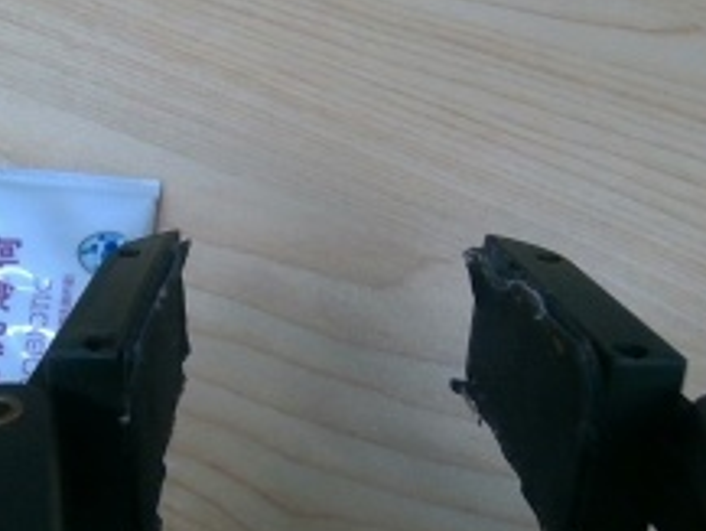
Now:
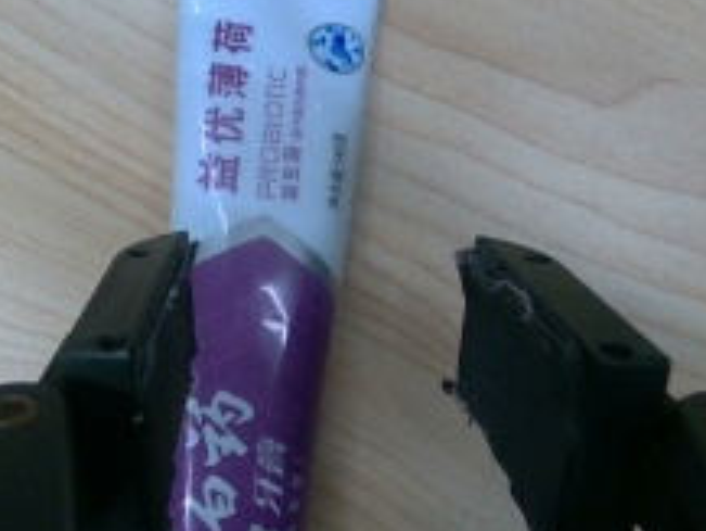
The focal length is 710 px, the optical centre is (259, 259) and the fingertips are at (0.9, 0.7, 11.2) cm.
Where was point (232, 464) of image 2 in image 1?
out of view
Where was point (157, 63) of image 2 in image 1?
out of view
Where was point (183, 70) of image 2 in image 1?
out of view
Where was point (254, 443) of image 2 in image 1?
out of view
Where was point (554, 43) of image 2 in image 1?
[328, 234]
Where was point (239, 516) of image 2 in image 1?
out of view
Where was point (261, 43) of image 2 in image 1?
[30, 256]
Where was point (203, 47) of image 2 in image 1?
out of view
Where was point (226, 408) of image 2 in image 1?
out of view
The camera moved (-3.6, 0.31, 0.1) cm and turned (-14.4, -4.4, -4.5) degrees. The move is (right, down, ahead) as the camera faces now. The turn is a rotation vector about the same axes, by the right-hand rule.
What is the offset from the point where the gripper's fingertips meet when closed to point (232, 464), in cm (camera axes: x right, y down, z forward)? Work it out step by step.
Match in image 1: out of view, so can't triangulate
Depth by eye ≈ 12.6 cm
Right of the camera = (x - centre x) × depth / focal length = (232 - 259) × 12.6 / 710 = -0.5 cm
Down from the camera = (y - centre y) × depth / focal length = (464 - 259) × 12.6 / 710 = 3.6 cm
Offset = (right, down, depth) - fingertips = (-0.5, 3.6, 12.6) - (0.9, 0.7, 11.2) = (-1.4, 2.9, 1.4) cm
If I closed now, would that point be between the fingertips? no
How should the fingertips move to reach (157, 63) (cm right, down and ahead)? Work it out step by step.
Match in image 1: out of view, so can't triangulate
Depth by eye ≈ 16.1 cm
Right of the camera = (x - centre x) × depth / focal length = (157 - 259) × 16.1 / 710 = -2.3 cm
Down from the camera = (y - centre y) × depth / focal length = (63 - 259) × 16.1 / 710 = -4.4 cm
Offset = (right, down, depth) - fingertips = (-2.3, -4.4, 16.1) - (0.9, 0.7, 11.2) = (-3.2, -5.1, 4.9) cm
If I closed now, would that point be between the fingertips? no
